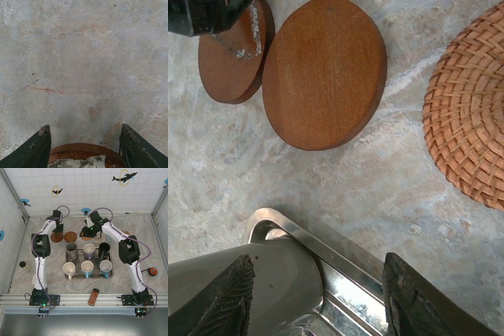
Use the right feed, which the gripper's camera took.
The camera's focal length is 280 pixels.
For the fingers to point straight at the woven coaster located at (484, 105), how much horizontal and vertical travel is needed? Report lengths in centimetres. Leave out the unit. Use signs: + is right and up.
(8.6, 4.1)
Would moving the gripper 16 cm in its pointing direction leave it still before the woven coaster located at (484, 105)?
No
